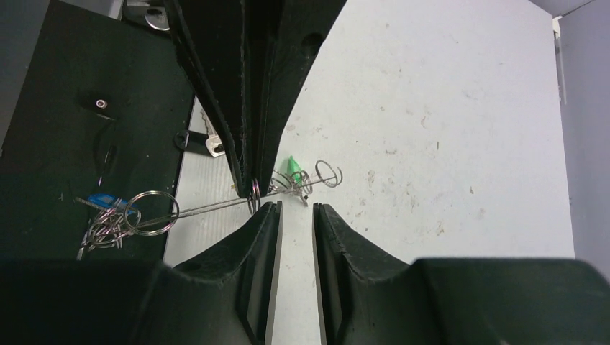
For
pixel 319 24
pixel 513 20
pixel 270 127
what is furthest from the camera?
pixel 513 20

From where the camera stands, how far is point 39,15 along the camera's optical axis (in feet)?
0.890

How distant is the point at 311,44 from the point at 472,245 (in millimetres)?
460

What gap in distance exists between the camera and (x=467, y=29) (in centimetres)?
54.9

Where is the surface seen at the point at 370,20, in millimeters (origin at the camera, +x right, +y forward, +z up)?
(97, 448, 219)

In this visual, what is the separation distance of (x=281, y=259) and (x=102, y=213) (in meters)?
0.172

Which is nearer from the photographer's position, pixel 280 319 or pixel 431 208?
pixel 280 319

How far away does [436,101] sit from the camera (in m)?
0.480

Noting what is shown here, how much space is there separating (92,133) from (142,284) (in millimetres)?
297

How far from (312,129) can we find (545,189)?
0.485m

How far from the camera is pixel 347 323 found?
61mm

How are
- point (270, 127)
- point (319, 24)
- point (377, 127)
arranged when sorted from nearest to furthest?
point (319, 24) → point (270, 127) → point (377, 127)

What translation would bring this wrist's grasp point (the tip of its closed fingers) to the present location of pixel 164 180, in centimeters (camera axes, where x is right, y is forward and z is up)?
(-12.7, 14.4, 1.1)

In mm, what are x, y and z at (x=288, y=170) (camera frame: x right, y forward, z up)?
(-16, 349, 2)

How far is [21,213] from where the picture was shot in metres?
0.242

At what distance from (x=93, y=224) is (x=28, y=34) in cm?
17.4

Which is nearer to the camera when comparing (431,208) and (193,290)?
(193,290)

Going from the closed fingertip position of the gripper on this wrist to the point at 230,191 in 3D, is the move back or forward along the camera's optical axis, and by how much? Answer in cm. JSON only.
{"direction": "forward", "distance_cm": 16.9}

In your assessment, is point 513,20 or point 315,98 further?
point 513,20

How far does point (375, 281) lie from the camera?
0.139 feet

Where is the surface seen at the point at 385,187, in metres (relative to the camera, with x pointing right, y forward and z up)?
(0.108, 0.407, -0.020)

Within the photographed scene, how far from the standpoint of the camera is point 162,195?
0.290m

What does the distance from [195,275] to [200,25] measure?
0.067 metres

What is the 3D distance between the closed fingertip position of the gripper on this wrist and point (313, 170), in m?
0.217

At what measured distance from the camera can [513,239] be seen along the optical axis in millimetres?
503

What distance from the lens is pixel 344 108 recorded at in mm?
400

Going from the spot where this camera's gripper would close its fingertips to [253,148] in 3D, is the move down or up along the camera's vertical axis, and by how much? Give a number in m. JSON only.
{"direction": "up", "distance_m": 0.028}
